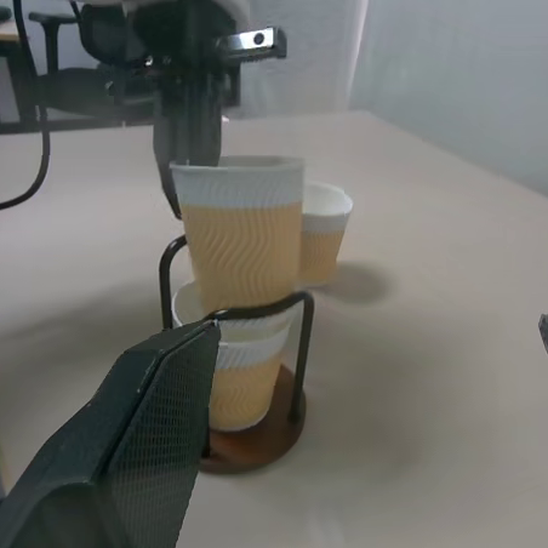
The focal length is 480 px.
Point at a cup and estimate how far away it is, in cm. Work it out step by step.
Location: (240, 205)
Edges: (187, 240), (301, 221)
Size in the image = √((301 − 187)² + (240 − 221)²) = 116 px
Real size ≈ 6.0 cm
Depth = focal length × real size ÷ size in the image = 480 × 6.0 ÷ 116 = 24.8 cm
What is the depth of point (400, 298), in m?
0.483
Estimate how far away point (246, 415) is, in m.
0.293
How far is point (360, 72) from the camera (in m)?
1.022
